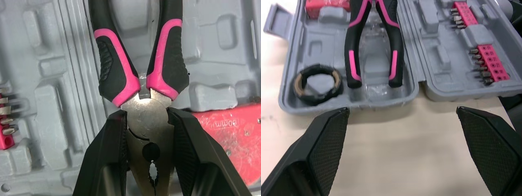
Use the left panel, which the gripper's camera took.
The vector from the red tape measure located at (236, 131) to pixel (204, 72) has a length of five centimetres.
The Euclidean distance from pixel (90, 60) to pixel (191, 131) measures eight centimetres.
Of the red tape measure located at (236, 131) and pixel (191, 131), the one in front from the camera's view is pixel (191, 131).
Pixel (203, 80) is at a depth of eleven centimetres.
The z-distance from the camera to pixel (153, 89) is eight centimetres.
